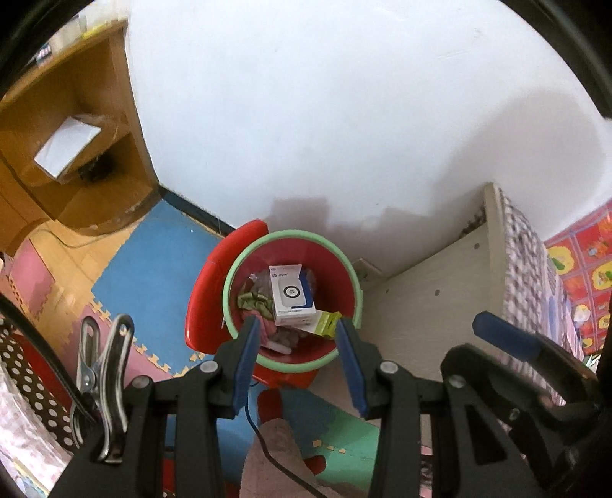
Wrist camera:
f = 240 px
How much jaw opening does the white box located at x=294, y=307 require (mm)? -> It measures about 73mm.
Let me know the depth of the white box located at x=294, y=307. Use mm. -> Estimated at 421mm.
